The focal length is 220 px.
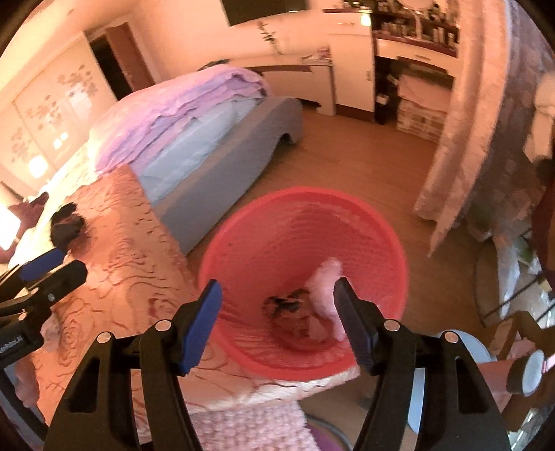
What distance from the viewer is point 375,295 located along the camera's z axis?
214 mm

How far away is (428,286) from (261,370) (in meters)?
0.713

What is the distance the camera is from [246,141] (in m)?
0.920

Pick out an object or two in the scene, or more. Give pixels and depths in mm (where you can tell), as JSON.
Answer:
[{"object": "pale pink wad", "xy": [324, 291], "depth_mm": 287}, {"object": "patterned curtain", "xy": [468, 138]}, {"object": "wastebasket", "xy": [245, 227], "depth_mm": 258}, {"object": "bedspread", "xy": [120, 262], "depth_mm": 190}]

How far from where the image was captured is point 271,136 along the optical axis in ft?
3.388

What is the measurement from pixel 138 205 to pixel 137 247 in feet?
0.378

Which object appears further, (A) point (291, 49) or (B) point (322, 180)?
(A) point (291, 49)

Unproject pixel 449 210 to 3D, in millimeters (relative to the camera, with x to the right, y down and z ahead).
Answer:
(508, -47, 500)

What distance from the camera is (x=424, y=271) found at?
64.3cm

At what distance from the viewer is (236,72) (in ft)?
2.779

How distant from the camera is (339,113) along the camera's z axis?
1.365m

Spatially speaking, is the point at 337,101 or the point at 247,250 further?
the point at 337,101

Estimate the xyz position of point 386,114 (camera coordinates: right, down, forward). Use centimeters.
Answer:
(74.7, -76.9, 123.5)

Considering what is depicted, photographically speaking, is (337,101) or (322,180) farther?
(337,101)

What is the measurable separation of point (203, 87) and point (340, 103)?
3.083 ft

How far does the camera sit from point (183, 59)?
2.357m

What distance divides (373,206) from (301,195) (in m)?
0.727

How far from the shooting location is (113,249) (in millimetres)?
204
